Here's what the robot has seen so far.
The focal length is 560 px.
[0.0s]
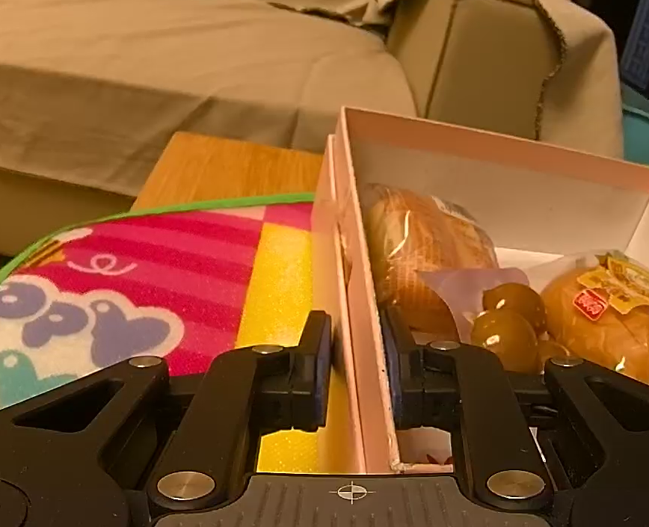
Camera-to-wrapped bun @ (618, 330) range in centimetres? 18.5 cm
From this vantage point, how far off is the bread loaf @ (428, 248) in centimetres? 22.5 cm
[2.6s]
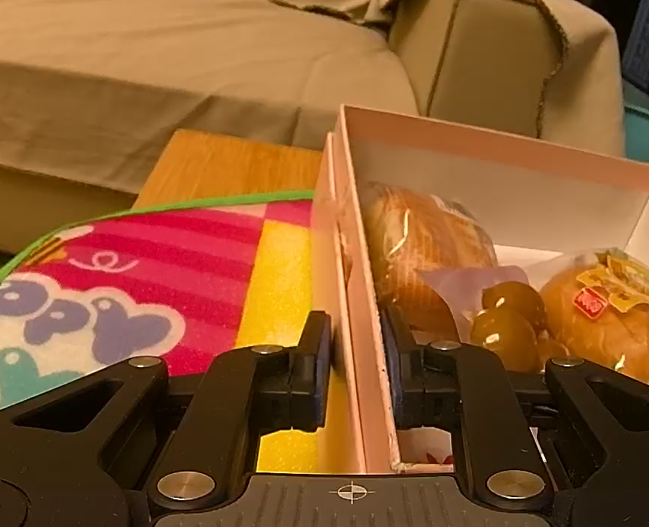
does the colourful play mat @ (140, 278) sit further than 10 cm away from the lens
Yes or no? Yes
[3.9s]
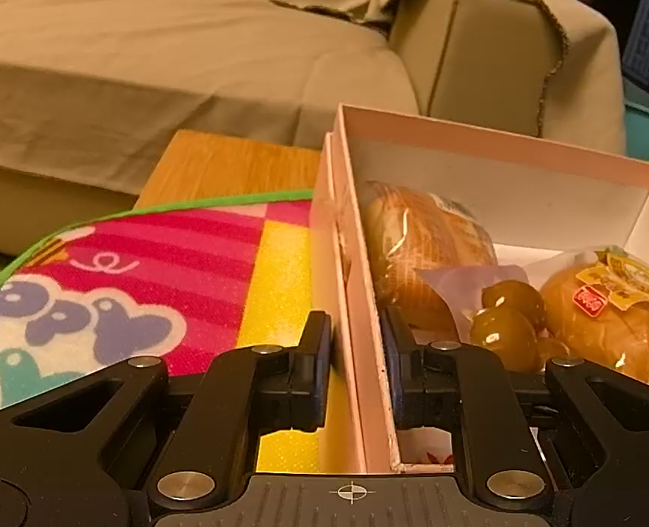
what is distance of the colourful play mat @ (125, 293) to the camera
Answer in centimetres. 21.6 cm
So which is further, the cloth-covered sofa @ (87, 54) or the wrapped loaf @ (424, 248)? The cloth-covered sofa
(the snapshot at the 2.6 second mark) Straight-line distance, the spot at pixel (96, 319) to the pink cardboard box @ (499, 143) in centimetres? 20.5 cm
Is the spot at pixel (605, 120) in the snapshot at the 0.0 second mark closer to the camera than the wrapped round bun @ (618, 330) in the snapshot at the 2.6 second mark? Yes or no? No
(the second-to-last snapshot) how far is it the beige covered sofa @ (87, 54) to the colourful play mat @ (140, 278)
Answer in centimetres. 64.0 cm
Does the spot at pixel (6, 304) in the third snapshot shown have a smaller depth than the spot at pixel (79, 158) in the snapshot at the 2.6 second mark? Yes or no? Yes
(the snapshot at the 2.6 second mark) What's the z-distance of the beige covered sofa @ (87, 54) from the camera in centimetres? 72.0 cm
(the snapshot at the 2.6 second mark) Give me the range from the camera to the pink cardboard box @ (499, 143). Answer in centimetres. 27.0 cm
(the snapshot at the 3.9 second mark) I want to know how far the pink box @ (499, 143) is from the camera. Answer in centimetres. 26.9 cm
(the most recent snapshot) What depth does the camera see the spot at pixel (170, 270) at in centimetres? 23.5 cm
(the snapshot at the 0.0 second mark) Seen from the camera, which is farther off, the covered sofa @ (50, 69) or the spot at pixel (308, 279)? The covered sofa @ (50, 69)
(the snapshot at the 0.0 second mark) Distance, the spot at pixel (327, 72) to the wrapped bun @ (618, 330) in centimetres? 71.8 cm
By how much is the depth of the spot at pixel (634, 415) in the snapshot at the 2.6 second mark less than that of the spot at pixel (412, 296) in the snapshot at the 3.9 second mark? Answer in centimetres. 13.6 cm
